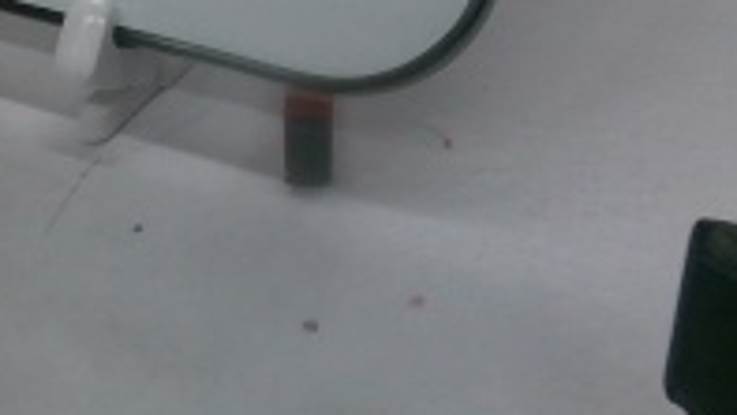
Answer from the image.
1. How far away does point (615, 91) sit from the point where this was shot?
22.6 cm
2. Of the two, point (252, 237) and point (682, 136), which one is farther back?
Point (682, 136)
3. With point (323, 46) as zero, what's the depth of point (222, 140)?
2.7 cm
